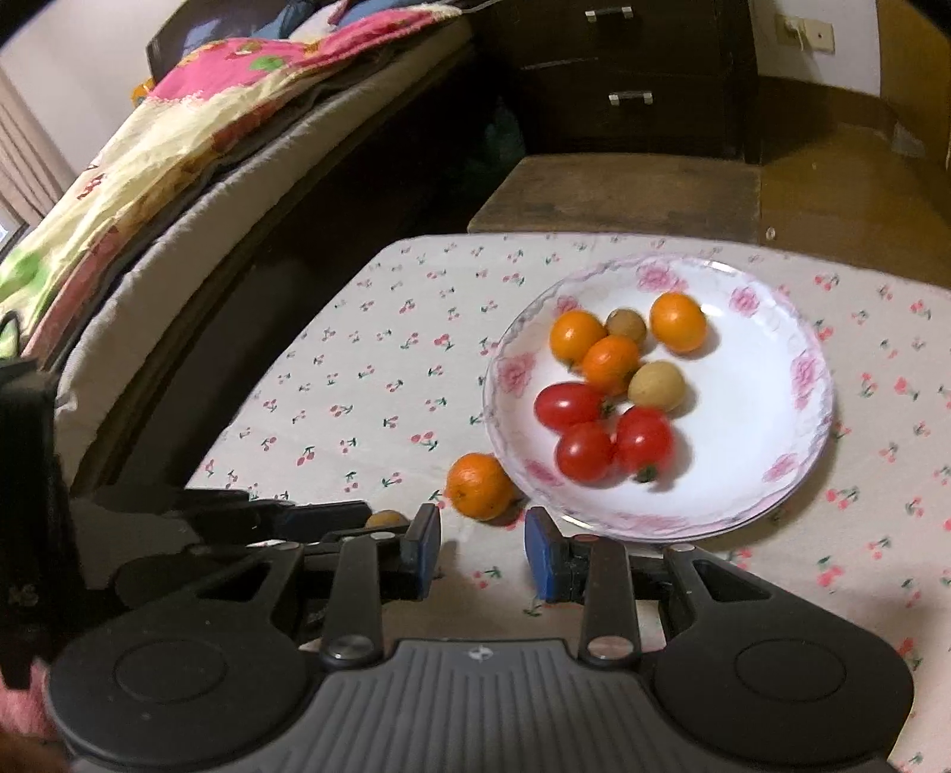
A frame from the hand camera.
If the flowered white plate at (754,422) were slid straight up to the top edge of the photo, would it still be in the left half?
no
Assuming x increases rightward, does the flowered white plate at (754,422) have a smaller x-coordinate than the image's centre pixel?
no
